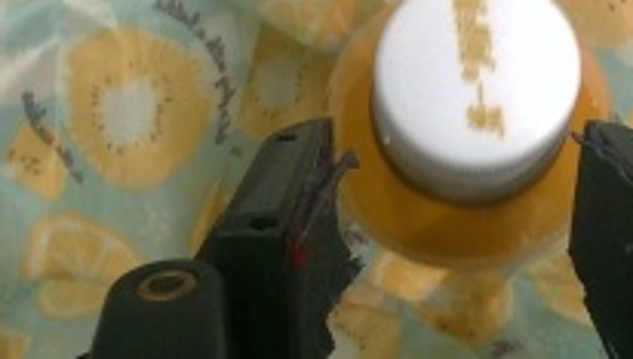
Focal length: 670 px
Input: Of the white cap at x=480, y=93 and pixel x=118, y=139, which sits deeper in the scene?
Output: pixel x=118, y=139
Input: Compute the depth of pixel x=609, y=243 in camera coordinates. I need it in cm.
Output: approximately 8.8 cm
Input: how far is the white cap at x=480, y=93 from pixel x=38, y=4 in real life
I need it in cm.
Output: approximately 14.9 cm
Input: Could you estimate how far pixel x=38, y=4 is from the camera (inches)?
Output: approximately 7.6 in
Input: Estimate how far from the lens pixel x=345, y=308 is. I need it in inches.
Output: approximately 7.8 in
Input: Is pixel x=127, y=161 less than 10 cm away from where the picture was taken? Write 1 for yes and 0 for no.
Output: 0
